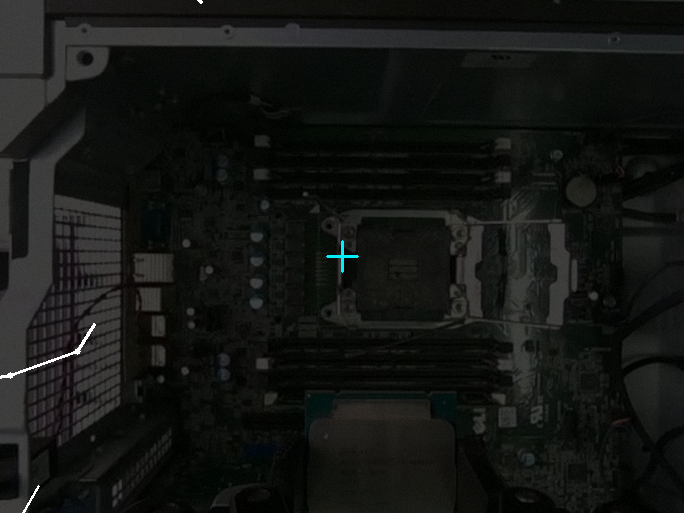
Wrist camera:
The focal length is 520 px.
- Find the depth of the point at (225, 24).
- The depth is 18.1 cm.
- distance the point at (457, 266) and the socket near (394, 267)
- Best guess: 3.9 cm.
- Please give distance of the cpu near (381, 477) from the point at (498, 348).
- ~18.8 cm
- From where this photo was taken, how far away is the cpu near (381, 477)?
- Approximately 15.1 cm.
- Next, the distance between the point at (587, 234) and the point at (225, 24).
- About 26.1 cm.
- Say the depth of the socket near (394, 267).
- Roughly 33.0 cm from the viewpoint.
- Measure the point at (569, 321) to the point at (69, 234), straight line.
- Best guess: 29.3 cm.
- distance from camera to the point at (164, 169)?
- The point at (164, 169) sits about 33.2 cm away.
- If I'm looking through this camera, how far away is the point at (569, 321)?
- About 33.3 cm from the camera.
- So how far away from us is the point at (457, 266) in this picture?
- Depth: 32.6 cm.
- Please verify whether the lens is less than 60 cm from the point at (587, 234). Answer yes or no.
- Yes.
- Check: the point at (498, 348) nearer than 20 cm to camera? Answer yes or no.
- No.
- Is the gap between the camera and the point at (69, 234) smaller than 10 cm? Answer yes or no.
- No.
